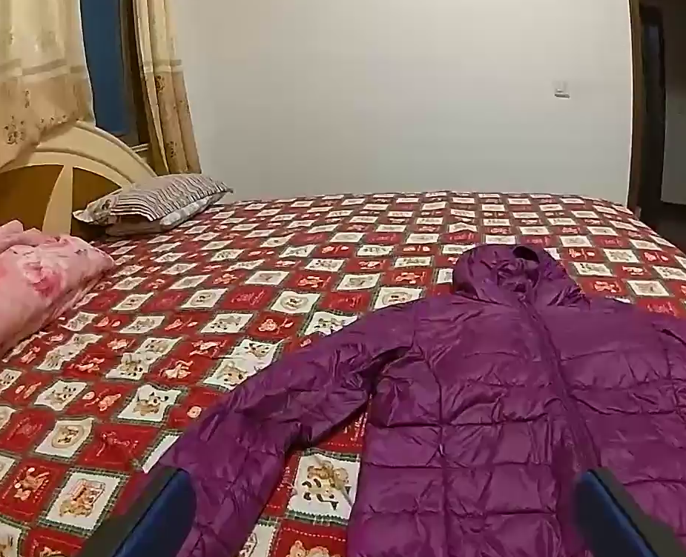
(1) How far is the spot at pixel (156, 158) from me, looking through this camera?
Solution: 206.0 cm
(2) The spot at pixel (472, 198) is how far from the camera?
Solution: 158.7 cm
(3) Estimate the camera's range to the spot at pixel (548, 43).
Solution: 211.9 cm
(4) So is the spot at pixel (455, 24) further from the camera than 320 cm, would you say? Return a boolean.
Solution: false
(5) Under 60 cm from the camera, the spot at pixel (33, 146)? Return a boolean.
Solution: false
